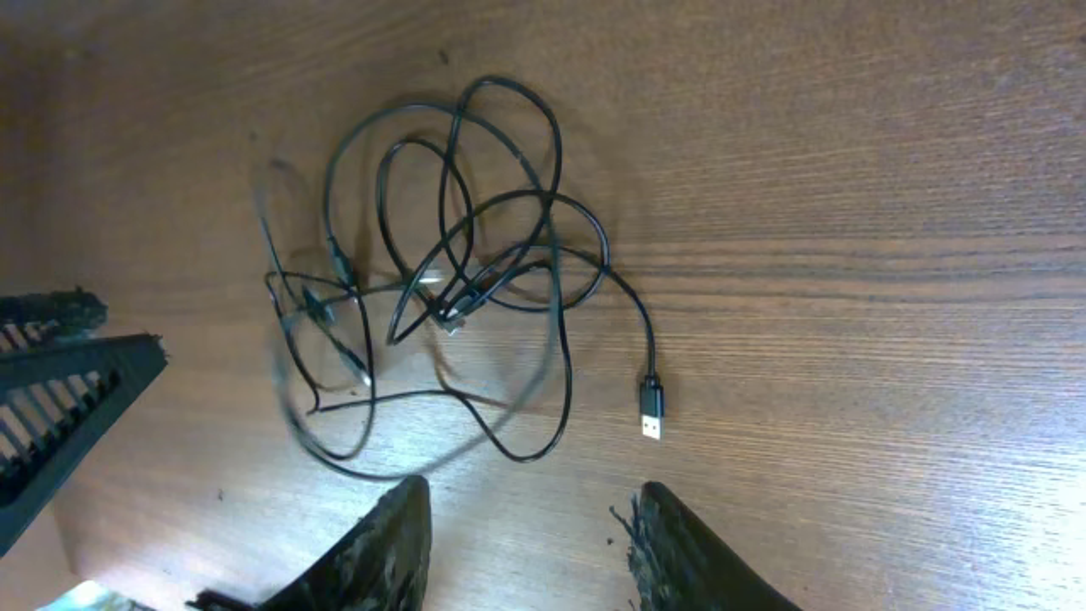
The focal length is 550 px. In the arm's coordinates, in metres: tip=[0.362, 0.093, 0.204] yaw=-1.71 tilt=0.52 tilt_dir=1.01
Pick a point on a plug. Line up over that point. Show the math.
Plug: at (650, 384)
Where the gripper would land: (733, 291)
Offset right in the image: about -0.040 m
Offset up in the image: about -0.056 m
Image right, in the arm's axes = (cos(yaw), sin(yaw)) = (cos(-1.71), sin(-1.71)) = (-0.139, -0.990)
Image up, in the arm's axes = (-sin(yaw), cos(yaw)) = (0.990, -0.139)
Move = offset right * image right + offset up * image up = -0.040 * (-0.139, -0.990) + (-0.056) * (0.990, -0.139) = (-0.050, 0.047) m
Goal = tip + move = (0.362, 0.093) + (-0.050, 0.047) = (0.312, 0.140) m
Distance to move = sqrt((-0.050)^2 + 0.047^2) = 0.069 m
Lined up to begin with (within 0.02 m)? 0.069 >= 0.02, so no
